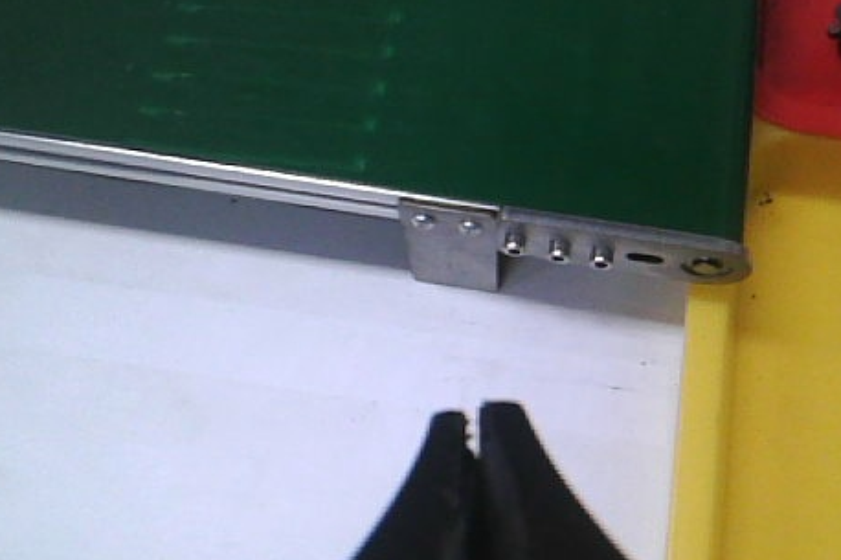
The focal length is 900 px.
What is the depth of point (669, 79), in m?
0.302
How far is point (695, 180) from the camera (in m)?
0.287
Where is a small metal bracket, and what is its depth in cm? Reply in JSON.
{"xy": [452, 239], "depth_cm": 30.6}
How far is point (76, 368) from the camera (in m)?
0.343
